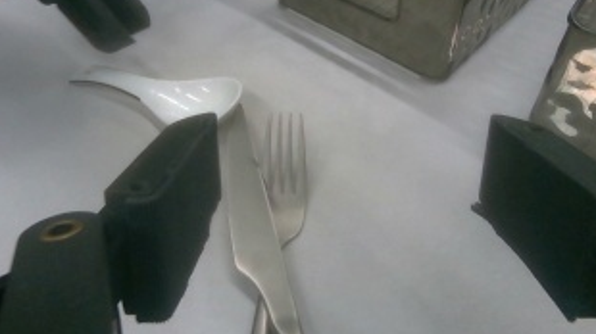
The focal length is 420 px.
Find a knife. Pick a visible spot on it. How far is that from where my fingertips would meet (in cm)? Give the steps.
Where the fingertips would meet: pixel (345, 136), depth ≈ 11.2 cm
Knife: pixel (254, 242), depth ≈ 18.3 cm
Ahead = object depth - fingertip depth = 18.3 - 11.2 = 7.1 cm
Right of the fingertips ≈ -3.4 cm
Down from the fingertips ≈ 5.1 cm
Total distance = √(ahead² + right² + down²) = √(7.1² + (-3.4)² + 5.1²) = 9.4 cm
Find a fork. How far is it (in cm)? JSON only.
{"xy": [283, 166], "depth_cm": 22.2}
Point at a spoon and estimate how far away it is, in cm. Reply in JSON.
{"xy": [175, 98], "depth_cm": 25.9}
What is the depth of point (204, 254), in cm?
19.0
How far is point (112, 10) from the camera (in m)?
0.256
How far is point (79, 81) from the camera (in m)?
0.279
